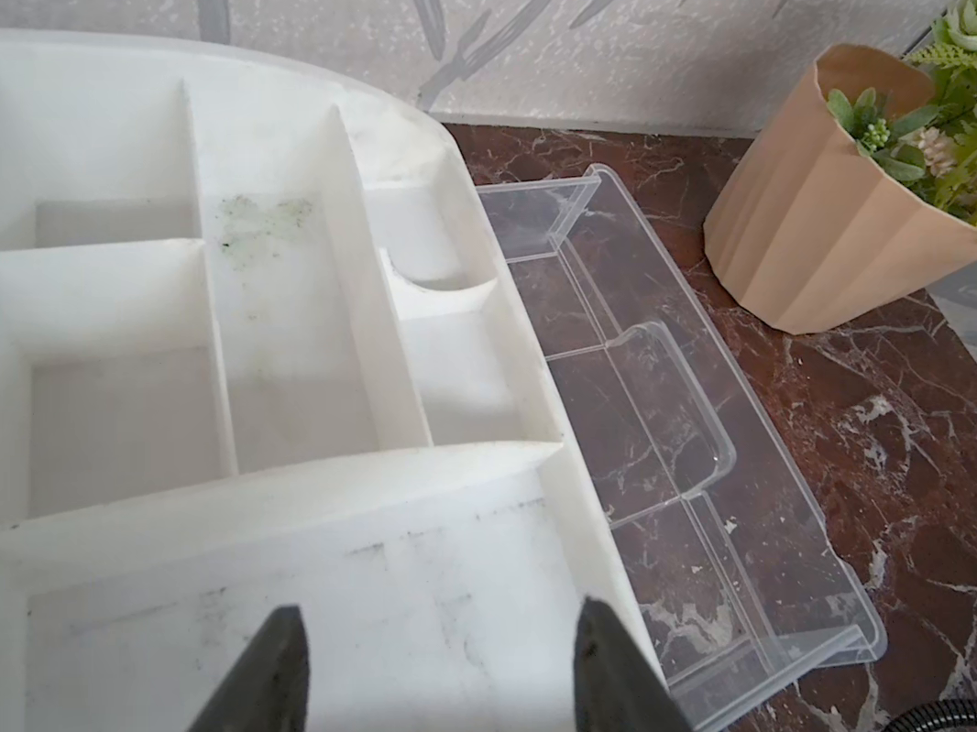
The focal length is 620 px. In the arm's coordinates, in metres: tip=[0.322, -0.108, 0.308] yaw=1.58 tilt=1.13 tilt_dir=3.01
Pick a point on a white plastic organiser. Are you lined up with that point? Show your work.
White plastic organiser: pixel (367, 469)
Where the gripper would land if lowered vertically: (341, 696)
Gap right in the image ≈ -0.005 m, after correcting for the viewing angle (in raw pixels, the point is right of the landing spot)
Gap up in the image ≈ 0.044 m
Image right, in the arm's axes = (cos(yaw), sin(yaw)) = (cos(1.58), sin(1.58)) = (-0.009, 1.000)
Image up, in the arm's axes = (-sin(yaw), cos(yaw)) = (-1.000, -0.009)
Move = gap right · image right + gap up · image up = -0.005 · (-0.009, 1.000) + 0.044 · (-1.000, -0.009) = (-0.044, -0.005) m
New position = tip + move = (0.322, -0.108) + (-0.044, -0.005) = (0.278, -0.113) m
Length of the move = √((-0.044)² + (-0.005)²) = 0.044 m
Lined up (within 0.02 m)? 0.044 ≥ 0.02, so no
